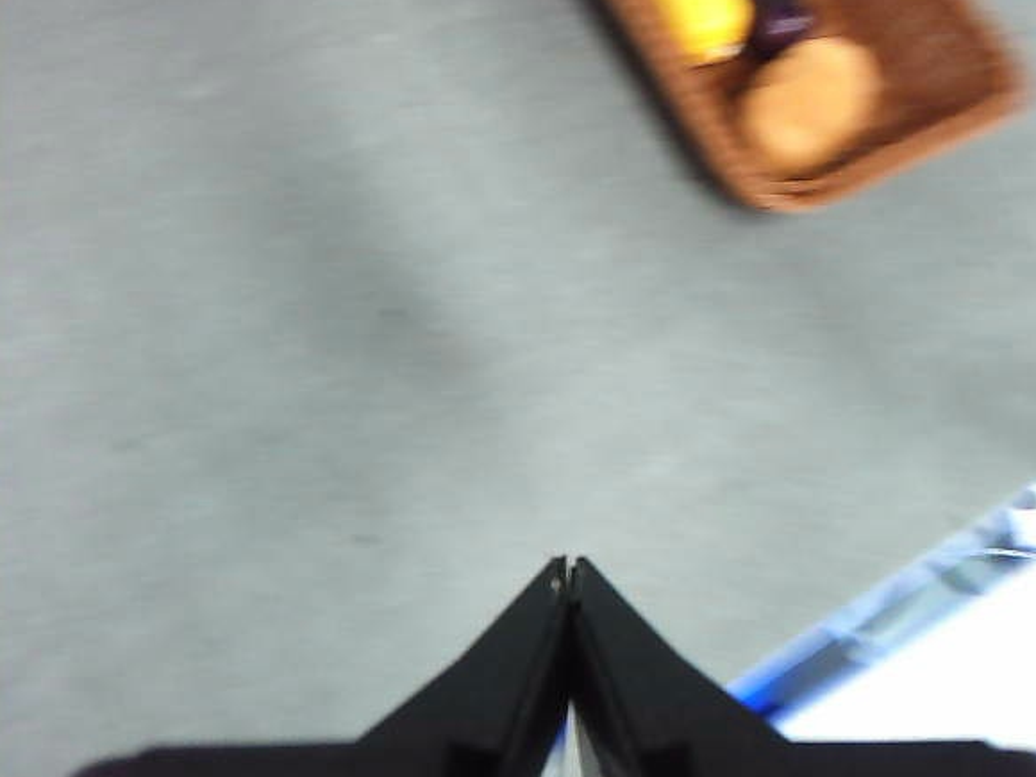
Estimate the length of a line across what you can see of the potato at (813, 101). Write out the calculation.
Actual size ≈ 6.5 cm
Edges: (773, 61), (850, 138)
Size in the image = √((850 − 773)² + (138 − 61)²) = 109 px
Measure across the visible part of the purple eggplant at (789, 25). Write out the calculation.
Actual size ≈ 3.4 cm
Edges: (754, 25), (811, 25)
Size in the image = 811 − 754 = 57 px
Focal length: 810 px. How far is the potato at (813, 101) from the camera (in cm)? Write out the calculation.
Distance = focal length × actual size / size in the image = 810 × 6.5 / 109 = 48.3 cm
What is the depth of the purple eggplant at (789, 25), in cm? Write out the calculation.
Distance = focal length × actual size / size in the image = 810 × 3.4 / 57 = 48.3 cm
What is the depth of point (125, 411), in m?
0.409
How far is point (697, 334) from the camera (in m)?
0.458
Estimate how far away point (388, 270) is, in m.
0.447
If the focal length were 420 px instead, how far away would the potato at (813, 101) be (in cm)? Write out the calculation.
Distance = focal length × actual size / size in the image = 420 × 6.5 / 109 = 25.0 cm
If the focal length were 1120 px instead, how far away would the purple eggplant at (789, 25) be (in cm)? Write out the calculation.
Distance = focal length × actual size / size in the image = 1120 × 3.4 / 57 = 66.8 cm
